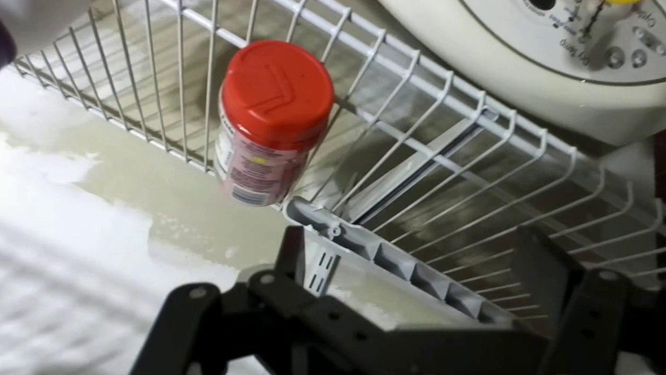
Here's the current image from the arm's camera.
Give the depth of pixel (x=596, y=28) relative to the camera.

roughly 15.0 inches

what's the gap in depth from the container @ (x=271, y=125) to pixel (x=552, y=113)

roughly 7.5 inches

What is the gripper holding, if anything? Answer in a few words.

Nothing, it looks empty.

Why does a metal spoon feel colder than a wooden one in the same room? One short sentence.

Metal conducts heat away from your hand faster than wood does.

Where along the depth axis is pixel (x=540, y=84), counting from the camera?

roughly 15.1 inches

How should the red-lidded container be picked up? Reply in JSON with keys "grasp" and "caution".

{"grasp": "around the sides of the body", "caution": "keep it upright and avoid catching the wire shelf"}

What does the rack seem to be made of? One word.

Metal

